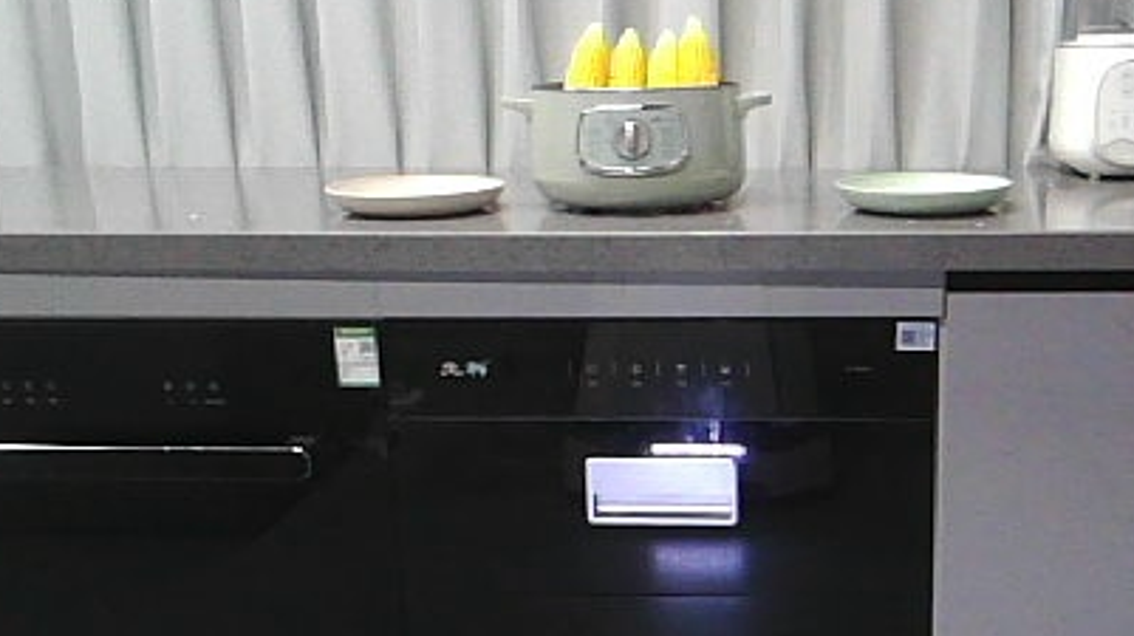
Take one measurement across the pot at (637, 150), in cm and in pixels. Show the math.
Physical size ~ 12.8 cm
Endpoints: (637, 90), (639, 211)
Size in the image = sqrt((639 - 637)**2 + (211 - 90)**2) = 121 px
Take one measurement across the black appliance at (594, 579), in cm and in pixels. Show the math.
Physical size ~ 57.9 cm
Endpoints: (405, 579), (928, 579)
Size in the image = 928 - 405 = 523 px
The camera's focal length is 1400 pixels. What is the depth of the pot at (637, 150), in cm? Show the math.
Depth = focal length * physical size / size in the image = 1400 * 12.8 / 121 = 148.1 cm
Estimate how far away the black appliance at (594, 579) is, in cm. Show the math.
Depth = focal length * physical size / size in the image = 1400 * 57.9 / 523 = 155.0 cm
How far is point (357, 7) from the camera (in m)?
2.006
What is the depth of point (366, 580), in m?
1.567
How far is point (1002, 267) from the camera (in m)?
1.420
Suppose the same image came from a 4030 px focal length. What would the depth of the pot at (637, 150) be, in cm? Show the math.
Depth = focal length * physical size / size in the image = 4030 * 12.8 / 121 = 426.3 cm
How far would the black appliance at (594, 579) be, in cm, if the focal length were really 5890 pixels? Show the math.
Depth = focal length * physical size / size in the image = 5890 * 57.9 / 523 = 652.1 cm
